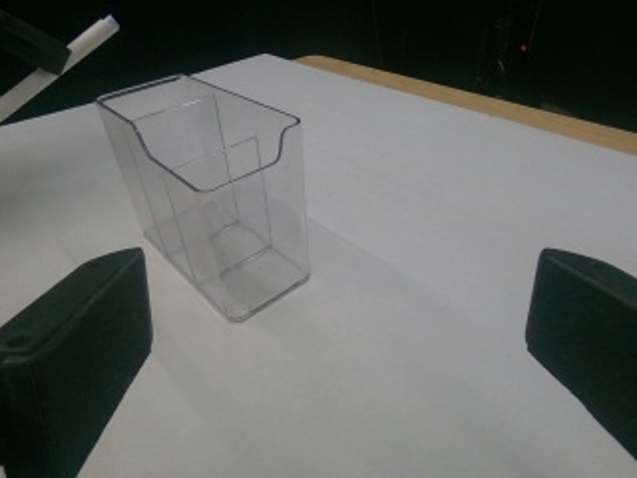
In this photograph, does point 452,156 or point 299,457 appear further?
point 452,156

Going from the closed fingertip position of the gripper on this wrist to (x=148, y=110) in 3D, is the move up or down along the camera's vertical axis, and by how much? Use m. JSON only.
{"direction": "up", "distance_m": 0.089}

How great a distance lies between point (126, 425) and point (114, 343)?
0.482 ft

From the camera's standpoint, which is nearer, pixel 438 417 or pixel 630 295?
pixel 630 295

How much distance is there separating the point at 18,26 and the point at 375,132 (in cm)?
31.3

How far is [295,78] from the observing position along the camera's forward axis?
59.4 cm

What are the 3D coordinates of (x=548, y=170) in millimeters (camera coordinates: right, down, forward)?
(189, -57, 368)

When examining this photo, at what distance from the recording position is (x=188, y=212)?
206mm

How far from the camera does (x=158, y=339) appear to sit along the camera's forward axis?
0.23 m

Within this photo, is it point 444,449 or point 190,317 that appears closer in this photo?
point 444,449

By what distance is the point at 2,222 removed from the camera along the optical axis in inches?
13.00

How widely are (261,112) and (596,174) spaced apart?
0.28 metres

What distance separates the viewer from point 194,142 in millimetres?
269

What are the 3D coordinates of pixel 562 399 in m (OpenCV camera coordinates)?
(0.110, 0.073, 0.202)

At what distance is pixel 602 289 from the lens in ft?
0.25

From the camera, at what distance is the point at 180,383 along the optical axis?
0.691 ft

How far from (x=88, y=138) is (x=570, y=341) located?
0.50 meters

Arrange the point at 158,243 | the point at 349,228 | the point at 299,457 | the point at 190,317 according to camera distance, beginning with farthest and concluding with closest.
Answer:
the point at 349,228, the point at 158,243, the point at 190,317, the point at 299,457

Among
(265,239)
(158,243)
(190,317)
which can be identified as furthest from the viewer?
(158,243)

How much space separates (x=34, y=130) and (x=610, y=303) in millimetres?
573

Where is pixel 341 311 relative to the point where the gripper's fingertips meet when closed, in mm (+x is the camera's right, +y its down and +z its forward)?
(11, 35, 135)

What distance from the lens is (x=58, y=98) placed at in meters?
0.65

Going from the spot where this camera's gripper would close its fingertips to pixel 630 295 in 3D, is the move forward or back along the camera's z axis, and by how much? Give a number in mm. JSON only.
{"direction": "back", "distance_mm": 39}

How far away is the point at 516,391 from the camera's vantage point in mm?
206

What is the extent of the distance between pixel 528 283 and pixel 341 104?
1.052ft

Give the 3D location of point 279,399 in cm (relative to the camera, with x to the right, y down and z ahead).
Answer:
(-1.9, 7.6, 20.3)

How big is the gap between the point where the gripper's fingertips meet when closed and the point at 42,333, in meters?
0.07
